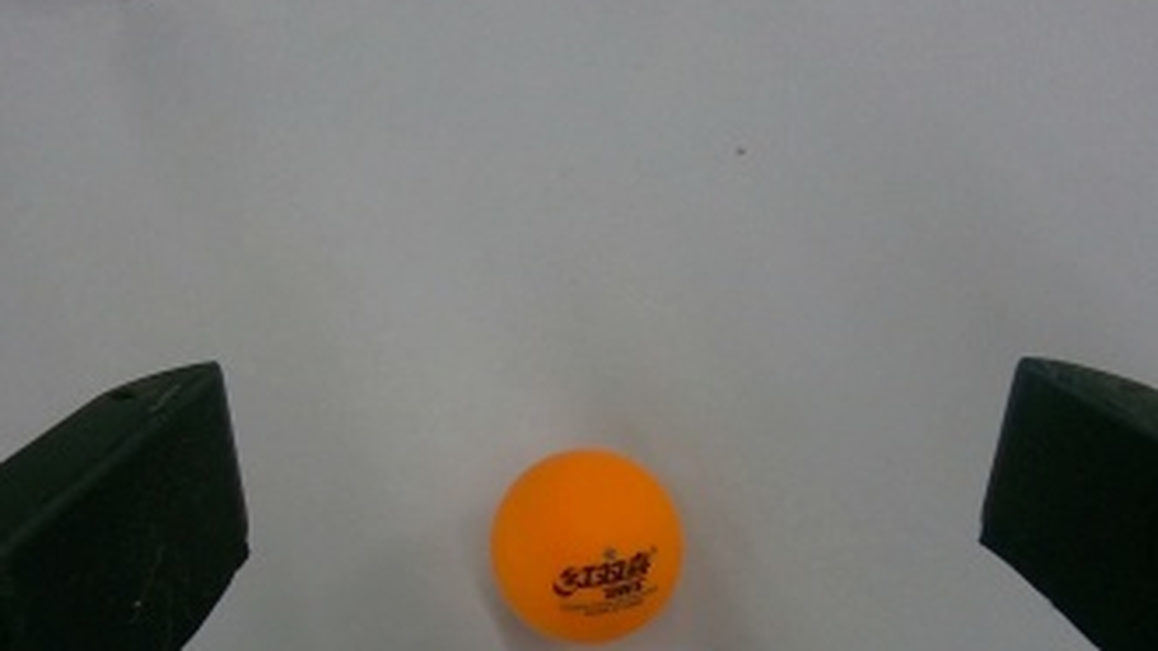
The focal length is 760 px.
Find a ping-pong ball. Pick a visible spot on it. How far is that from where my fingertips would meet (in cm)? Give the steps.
Where the fingertips would meet: at (618, 446), depth ~ 11.2 cm
Ping-pong ball: at (589, 533), depth ~ 14.3 cm
Forward = object depth - fingertip depth = 14.3 - 11.2 = 3.1 cm
Right of the fingertips ~ -0.3 cm
Down from the fingertips ~ 1.8 cm
Straight-line distance = sqrt(forward**2 + right**2 + down**2) = sqrt(3.1**2 + (-0.3)**2 + 1.8**2) = 3.6 cm
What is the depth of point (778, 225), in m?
0.208
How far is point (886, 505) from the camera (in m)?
0.182
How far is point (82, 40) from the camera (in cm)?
23.7
